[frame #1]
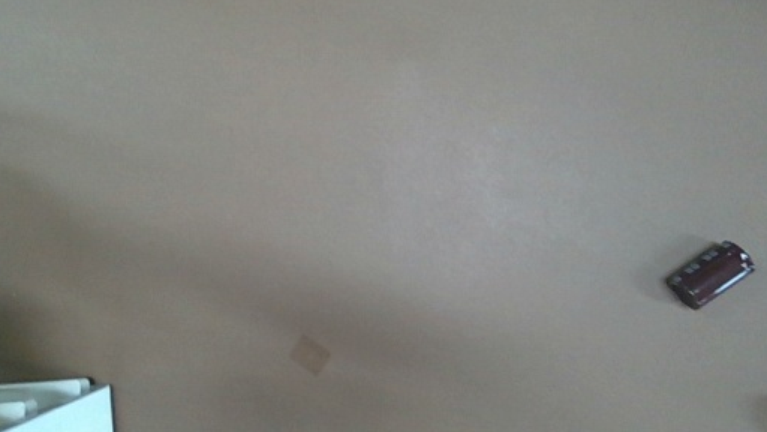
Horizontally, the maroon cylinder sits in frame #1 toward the right.
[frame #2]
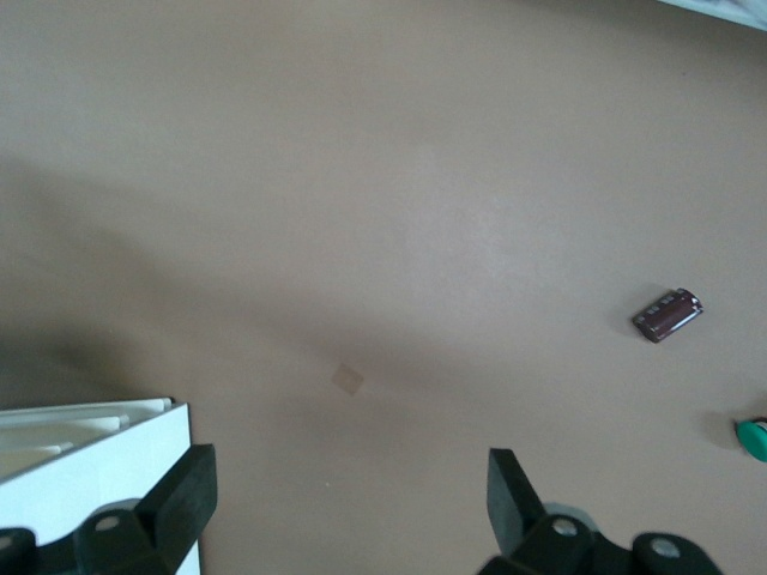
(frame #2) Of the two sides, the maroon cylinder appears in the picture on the right.
